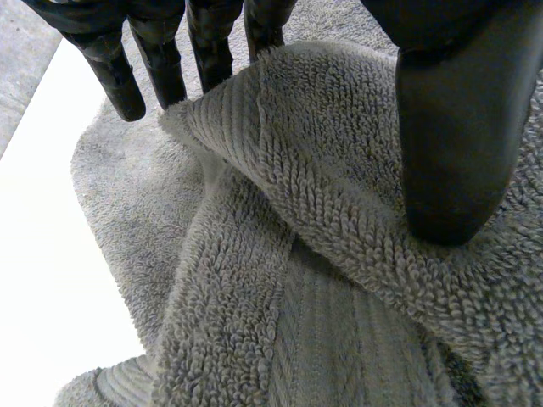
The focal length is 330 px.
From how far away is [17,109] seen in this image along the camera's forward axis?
0.533 meters

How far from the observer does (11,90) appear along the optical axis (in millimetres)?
525

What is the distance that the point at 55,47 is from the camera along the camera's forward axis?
56.7 cm

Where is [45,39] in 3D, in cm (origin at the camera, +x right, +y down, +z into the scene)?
(-38.2, -28.1, 55.6)

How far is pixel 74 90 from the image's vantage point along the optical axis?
0.449 meters

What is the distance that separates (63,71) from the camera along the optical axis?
505mm

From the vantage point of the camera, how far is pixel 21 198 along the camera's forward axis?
0.408 metres

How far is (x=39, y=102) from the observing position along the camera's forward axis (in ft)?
1.675

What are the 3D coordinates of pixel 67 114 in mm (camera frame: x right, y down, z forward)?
(-267, -121, 431)

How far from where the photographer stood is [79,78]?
0.455m

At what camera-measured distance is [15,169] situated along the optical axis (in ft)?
1.502

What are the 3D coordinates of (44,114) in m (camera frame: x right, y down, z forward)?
(-0.331, -0.134, 0.479)
